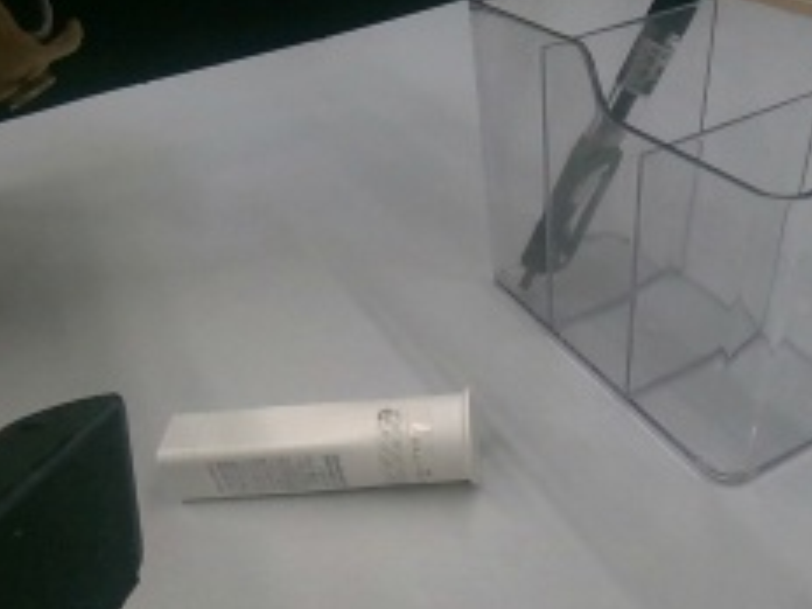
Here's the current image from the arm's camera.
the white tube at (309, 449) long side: 0.086m.
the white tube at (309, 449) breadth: 0.022m.
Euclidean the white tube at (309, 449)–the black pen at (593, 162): 0.106m.
